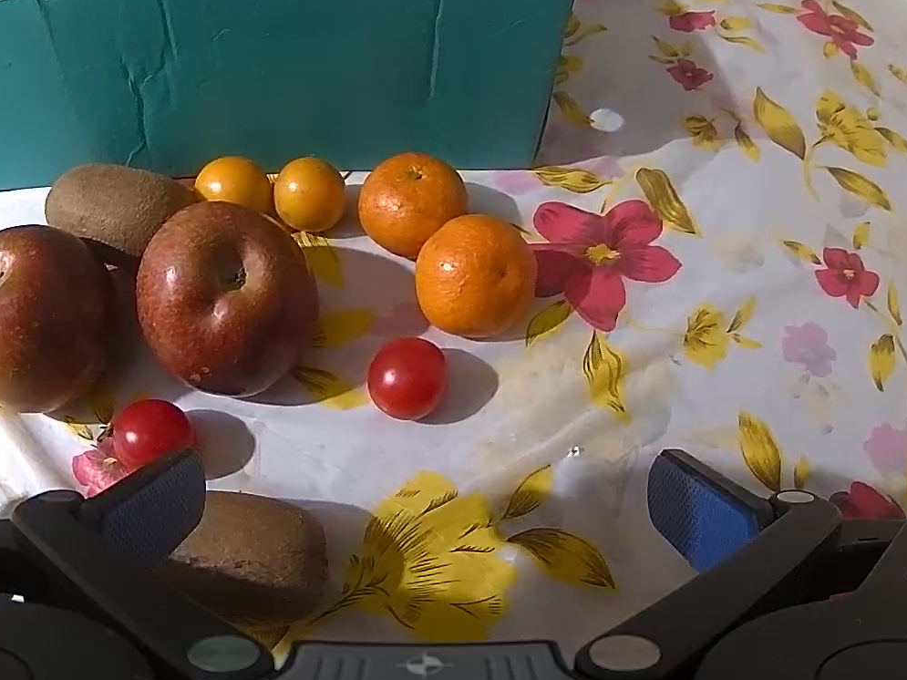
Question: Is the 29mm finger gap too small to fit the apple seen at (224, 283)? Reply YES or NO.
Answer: YES

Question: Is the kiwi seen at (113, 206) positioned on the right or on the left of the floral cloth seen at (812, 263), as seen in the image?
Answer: left

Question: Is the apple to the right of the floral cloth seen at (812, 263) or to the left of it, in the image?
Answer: left

